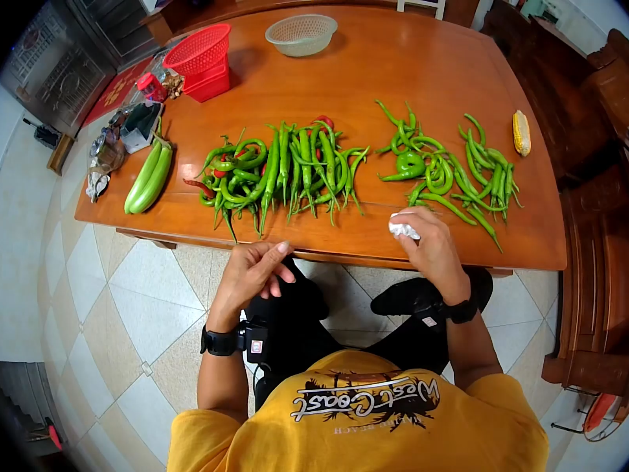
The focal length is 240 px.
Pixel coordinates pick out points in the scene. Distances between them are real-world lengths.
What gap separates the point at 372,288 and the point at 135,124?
94.5 cm

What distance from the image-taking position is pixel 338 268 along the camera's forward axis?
906mm

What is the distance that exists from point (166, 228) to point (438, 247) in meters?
0.479

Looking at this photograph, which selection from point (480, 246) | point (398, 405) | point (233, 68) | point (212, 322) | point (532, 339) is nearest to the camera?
point (398, 405)

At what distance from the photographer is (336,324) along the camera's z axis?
0.860 m

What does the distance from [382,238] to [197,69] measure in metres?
0.547

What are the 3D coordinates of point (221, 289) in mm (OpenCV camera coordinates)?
(-116, 66, 280)

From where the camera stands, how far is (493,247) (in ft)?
1.129

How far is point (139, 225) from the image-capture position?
43.5 cm

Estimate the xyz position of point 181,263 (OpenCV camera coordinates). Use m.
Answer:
(-0.610, 0.124, 0.987)

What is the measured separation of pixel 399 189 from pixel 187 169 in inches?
16.63

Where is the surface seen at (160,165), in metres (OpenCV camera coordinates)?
(-0.338, -0.151, 0.435)

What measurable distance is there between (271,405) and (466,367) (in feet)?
0.995

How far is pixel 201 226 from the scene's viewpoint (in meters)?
0.413

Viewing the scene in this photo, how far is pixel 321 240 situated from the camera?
0.381 metres

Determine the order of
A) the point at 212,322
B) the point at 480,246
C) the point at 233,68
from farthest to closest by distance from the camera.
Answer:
1. the point at 233,68
2. the point at 480,246
3. the point at 212,322

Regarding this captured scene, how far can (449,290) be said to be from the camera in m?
0.278

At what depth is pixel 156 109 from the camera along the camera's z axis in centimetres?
49.9

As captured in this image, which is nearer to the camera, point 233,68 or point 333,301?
point 233,68

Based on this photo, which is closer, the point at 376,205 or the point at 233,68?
the point at 376,205

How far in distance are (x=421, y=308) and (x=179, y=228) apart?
0.444 metres

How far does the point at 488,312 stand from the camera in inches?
31.24
